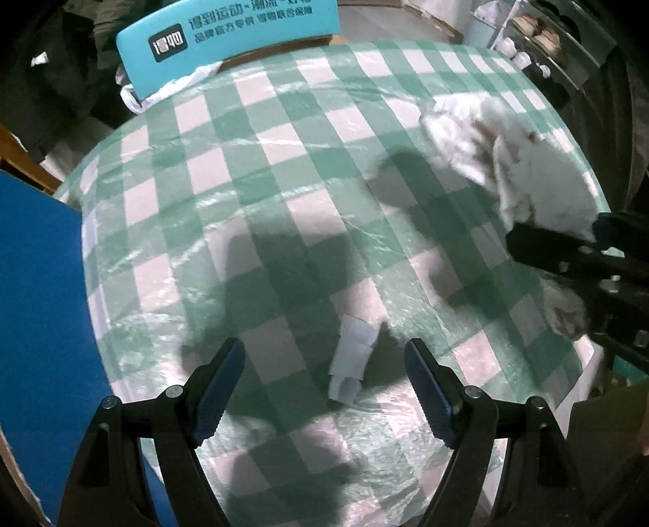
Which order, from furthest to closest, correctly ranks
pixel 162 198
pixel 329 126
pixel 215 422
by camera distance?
pixel 329 126 > pixel 162 198 > pixel 215 422

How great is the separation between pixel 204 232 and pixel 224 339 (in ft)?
0.23

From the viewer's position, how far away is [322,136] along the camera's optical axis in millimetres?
176

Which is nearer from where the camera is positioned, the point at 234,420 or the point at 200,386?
the point at 200,386

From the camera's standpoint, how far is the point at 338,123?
180 mm

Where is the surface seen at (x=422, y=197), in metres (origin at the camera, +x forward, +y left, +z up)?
(0.174, -0.074, 0.050)

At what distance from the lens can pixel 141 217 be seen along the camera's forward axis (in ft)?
0.48

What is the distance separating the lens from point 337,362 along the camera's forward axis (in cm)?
13.3

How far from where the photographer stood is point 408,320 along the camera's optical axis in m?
0.15

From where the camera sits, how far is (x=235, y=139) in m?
0.17

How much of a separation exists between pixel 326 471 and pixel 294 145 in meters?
0.23

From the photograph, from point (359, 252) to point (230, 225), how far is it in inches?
3.44

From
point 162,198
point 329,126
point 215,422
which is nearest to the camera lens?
point 215,422

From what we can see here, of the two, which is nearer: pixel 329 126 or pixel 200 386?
pixel 200 386

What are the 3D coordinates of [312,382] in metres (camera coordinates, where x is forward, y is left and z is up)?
(0.137, 0.007, -0.071)

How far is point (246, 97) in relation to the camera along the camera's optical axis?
0.570 feet

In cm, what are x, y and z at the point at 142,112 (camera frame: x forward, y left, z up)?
(16.0, 17.5, 14.8)

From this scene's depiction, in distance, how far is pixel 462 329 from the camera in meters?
0.15

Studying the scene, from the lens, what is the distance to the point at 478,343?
144mm

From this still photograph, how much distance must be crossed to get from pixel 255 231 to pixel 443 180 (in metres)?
0.15

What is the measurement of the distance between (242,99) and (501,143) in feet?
0.64

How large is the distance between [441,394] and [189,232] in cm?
16.7

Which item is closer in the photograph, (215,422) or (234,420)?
(215,422)
